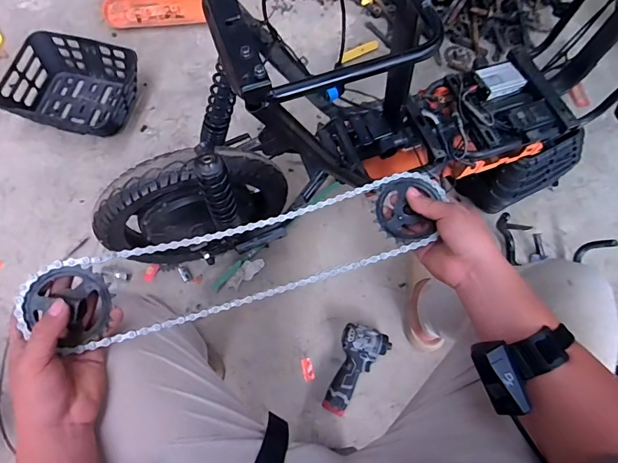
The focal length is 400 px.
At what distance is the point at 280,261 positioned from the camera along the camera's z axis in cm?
101.1

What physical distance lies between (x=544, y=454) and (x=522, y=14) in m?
1.170

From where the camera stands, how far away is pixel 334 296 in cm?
97.7

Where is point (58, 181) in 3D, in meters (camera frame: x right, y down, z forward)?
(-0.644, -0.128, 1.010)

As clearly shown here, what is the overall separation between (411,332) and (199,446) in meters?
0.635

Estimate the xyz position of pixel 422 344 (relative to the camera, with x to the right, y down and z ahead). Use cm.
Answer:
(26.4, 26.3, 93.3)

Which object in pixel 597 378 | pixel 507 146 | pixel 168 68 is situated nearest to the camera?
pixel 597 378

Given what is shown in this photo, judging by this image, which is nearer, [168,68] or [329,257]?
[329,257]

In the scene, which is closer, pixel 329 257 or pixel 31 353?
pixel 31 353

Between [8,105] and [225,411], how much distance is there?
0.997m

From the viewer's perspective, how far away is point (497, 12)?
44.78 inches

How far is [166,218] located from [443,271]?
520mm

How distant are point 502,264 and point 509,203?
0.632 metres

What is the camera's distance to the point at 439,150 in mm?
783

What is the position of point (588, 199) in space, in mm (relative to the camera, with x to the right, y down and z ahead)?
(708, -81, 1026)

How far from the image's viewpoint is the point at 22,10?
1.187 m

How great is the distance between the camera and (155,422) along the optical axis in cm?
41.1

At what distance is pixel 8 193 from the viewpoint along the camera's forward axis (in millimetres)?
995

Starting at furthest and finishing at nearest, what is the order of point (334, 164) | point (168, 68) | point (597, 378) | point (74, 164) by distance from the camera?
1. point (168, 68)
2. point (74, 164)
3. point (334, 164)
4. point (597, 378)

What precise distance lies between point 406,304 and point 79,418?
74.8 cm

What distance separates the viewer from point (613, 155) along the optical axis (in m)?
1.050

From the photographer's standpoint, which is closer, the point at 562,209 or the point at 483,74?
the point at 483,74

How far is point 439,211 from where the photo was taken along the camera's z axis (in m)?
0.455
